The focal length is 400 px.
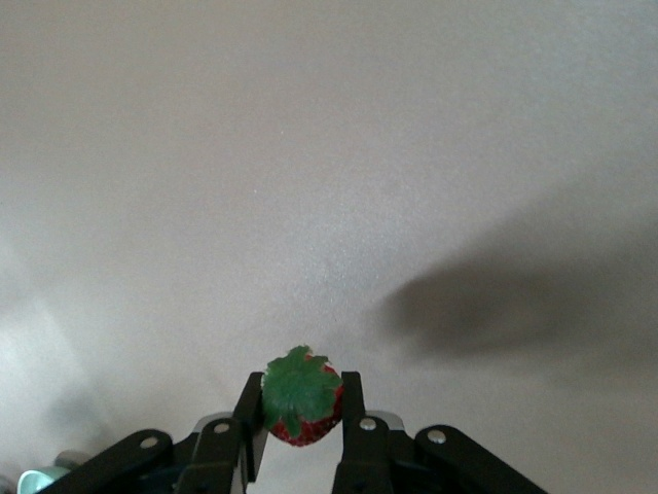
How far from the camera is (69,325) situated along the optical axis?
345mm

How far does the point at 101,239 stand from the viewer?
0.954 ft

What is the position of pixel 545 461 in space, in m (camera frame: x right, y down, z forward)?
(0.091, 0.091, 0.168)

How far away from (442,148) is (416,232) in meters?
0.04

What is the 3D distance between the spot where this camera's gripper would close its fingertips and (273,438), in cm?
10.9

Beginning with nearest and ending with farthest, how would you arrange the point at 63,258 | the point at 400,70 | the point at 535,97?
the point at 535,97 → the point at 400,70 → the point at 63,258

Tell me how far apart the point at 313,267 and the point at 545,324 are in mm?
107

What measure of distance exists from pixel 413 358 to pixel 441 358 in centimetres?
1.3

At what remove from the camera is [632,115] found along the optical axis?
12.7 centimetres

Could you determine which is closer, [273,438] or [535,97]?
[535,97]

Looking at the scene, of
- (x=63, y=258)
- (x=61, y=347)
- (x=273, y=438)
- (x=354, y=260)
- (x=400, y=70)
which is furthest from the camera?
(x=61, y=347)

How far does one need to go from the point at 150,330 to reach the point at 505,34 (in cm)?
27.8

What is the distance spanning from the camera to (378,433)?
0.11 metres

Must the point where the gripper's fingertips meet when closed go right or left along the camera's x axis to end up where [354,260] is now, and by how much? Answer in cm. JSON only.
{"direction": "right", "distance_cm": 2.2}

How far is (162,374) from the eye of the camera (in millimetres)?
292

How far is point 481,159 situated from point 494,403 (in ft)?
0.35

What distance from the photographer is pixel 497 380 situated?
0.559ft

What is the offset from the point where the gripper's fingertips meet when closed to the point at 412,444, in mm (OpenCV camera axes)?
(34, -4, -51)

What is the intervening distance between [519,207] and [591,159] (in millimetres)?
28

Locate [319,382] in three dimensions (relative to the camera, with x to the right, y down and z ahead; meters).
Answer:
(-0.004, 0.046, 0.137)

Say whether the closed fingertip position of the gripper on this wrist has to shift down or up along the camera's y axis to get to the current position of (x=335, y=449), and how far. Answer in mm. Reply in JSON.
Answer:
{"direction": "down", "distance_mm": 54}

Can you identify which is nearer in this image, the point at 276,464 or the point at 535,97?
the point at 535,97

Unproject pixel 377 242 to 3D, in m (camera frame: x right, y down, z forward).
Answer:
(0.021, -0.003, 0.182)

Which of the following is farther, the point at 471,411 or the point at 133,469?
the point at 471,411

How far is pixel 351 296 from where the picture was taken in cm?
19.7

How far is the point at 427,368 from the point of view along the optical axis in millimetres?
186

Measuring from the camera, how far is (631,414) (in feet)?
0.48
